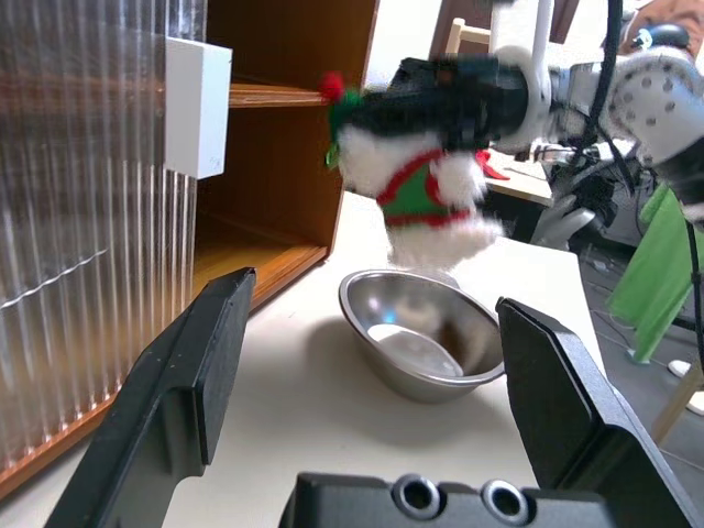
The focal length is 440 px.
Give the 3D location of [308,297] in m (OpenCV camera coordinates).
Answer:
(-0.039, 0.030, 0.399)

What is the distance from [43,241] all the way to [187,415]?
0.136m

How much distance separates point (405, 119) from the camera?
9.36 inches

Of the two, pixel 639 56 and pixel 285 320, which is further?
pixel 285 320

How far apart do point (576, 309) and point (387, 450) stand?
343mm

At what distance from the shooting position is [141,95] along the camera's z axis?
0.180 meters

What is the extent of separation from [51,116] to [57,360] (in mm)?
104

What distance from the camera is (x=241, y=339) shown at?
0.099 m

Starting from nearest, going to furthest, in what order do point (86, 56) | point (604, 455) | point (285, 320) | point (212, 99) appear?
point (604, 455) < point (86, 56) < point (212, 99) < point (285, 320)

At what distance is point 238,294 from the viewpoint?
0.303 feet

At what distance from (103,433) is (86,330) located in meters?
0.160

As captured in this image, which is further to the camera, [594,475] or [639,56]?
[639,56]

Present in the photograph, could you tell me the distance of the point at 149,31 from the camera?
17.4 cm

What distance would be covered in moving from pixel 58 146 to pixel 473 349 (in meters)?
0.294

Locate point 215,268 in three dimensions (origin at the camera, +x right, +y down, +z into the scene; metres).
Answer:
(-0.119, 0.003, 0.379)

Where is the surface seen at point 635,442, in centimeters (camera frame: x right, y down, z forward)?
(4.4, 2.7, 6.6)

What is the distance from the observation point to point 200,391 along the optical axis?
0.067 metres

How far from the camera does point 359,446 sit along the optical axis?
0.864 feet

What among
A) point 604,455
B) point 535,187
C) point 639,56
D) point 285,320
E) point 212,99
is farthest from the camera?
point 535,187

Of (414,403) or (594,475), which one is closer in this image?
(594,475)

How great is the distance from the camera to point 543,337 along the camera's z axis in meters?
0.087

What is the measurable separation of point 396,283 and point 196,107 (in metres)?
0.234

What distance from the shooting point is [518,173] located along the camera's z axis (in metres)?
1.183
